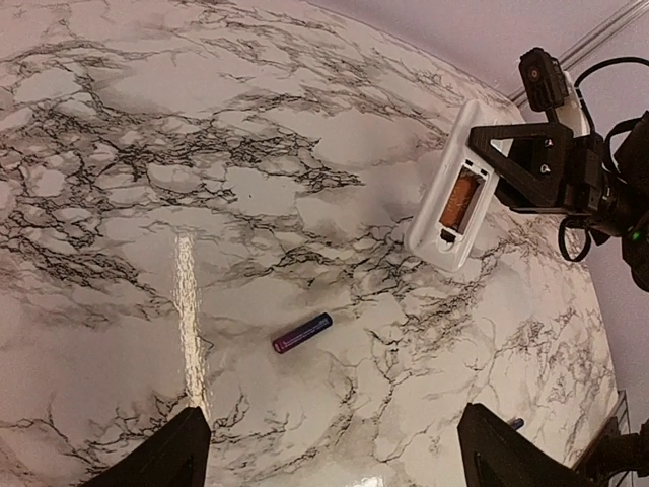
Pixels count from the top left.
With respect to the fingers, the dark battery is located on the left.
